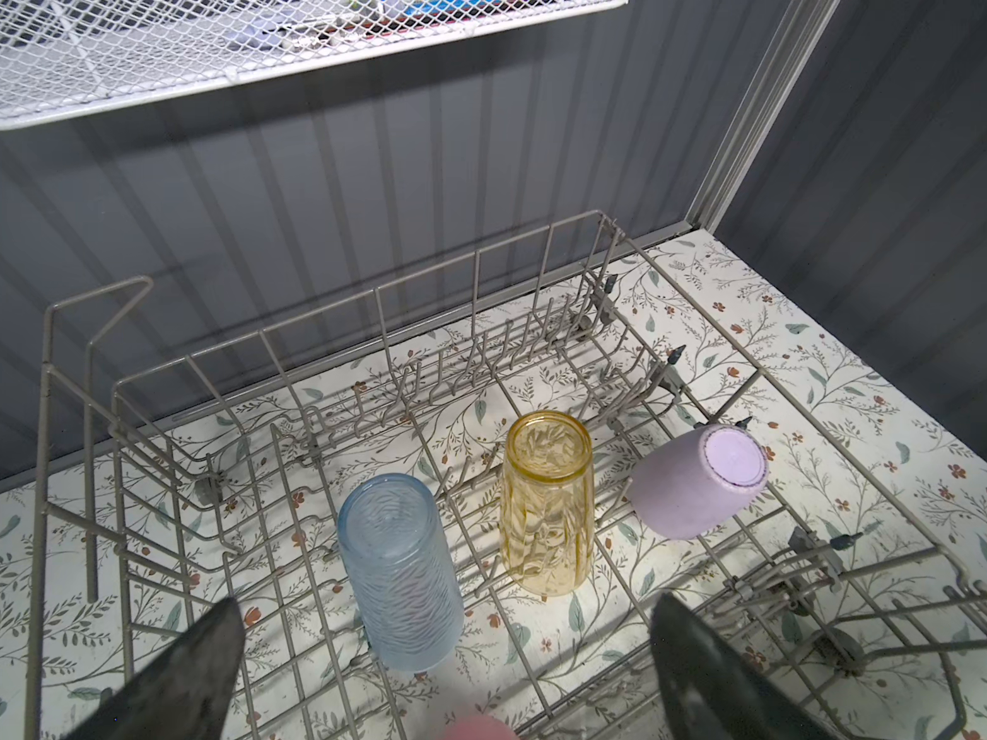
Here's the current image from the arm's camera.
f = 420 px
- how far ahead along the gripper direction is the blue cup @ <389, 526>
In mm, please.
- 138mm
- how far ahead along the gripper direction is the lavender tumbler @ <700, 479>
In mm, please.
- 193mm
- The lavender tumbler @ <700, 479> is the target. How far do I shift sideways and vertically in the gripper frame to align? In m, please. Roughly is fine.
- right by 0.19m; down by 0.12m
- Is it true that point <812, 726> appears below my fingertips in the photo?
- yes
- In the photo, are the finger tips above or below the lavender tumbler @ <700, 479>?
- below
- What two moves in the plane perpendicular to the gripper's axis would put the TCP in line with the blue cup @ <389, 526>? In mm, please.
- left by 36mm; down by 112mm
